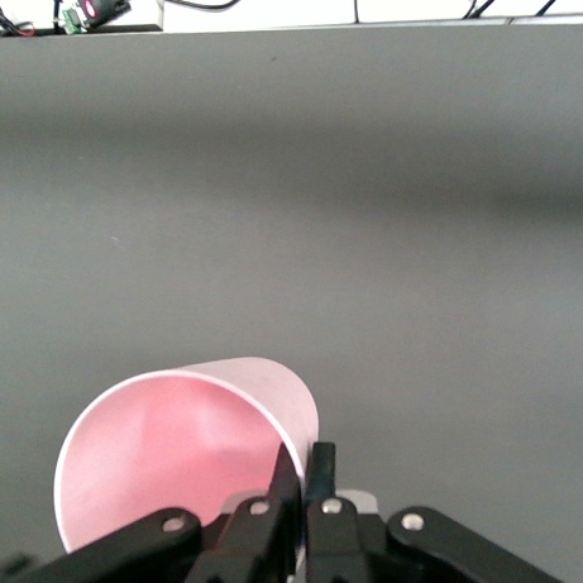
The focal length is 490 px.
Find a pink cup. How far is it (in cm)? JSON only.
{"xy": [187, 436], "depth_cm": 23.0}
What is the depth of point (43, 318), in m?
0.628
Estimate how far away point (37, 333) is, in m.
0.632
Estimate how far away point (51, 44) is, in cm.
59.9
